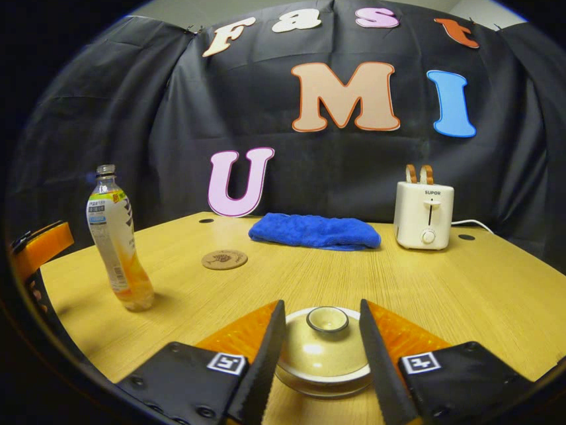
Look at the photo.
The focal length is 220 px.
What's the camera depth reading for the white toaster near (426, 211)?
Around 15.7 inches
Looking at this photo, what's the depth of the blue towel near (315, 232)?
Around 21.1 inches
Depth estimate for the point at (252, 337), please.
Around 4.0 inches
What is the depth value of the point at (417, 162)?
Around 23.5 inches
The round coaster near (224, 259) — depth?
Around 16.7 inches
